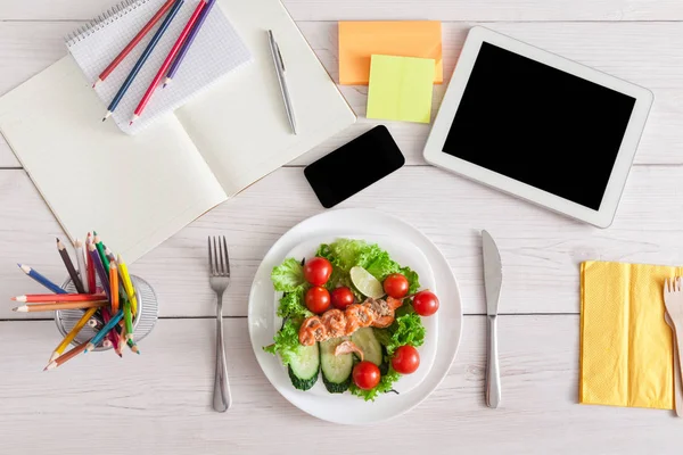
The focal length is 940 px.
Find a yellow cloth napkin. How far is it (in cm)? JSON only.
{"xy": [625, 336], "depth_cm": 114.0}
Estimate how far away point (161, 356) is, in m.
1.131
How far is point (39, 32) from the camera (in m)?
1.160
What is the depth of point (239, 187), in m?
1.143
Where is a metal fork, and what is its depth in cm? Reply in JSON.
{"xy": [220, 287], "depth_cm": 113.1}
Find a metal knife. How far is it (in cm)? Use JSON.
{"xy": [491, 313], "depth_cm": 113.9}
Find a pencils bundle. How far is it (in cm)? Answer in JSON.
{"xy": [89, 298], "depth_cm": 99.8}
